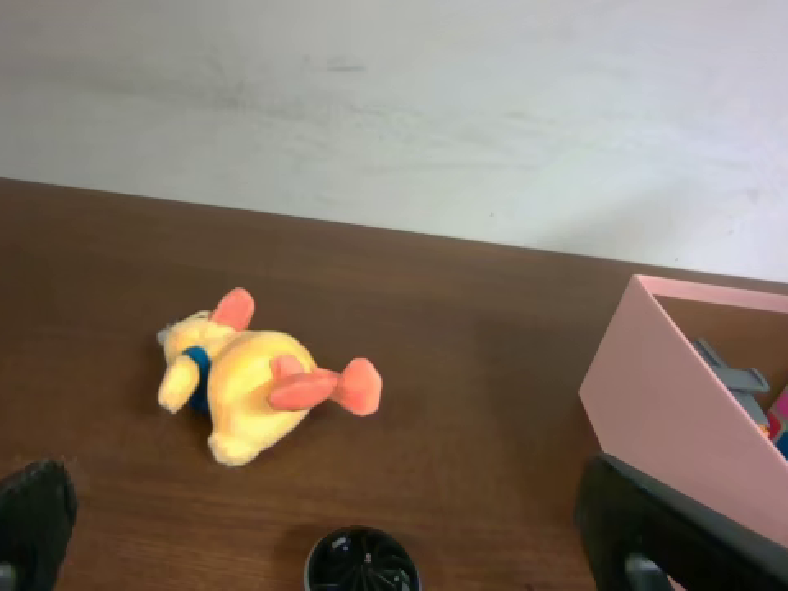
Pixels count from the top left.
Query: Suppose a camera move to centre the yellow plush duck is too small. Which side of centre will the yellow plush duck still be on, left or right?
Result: left
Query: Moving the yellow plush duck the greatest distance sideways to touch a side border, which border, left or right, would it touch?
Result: right
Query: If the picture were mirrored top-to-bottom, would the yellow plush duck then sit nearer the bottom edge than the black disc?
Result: yes
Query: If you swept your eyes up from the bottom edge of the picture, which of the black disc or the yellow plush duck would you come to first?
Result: the black disc
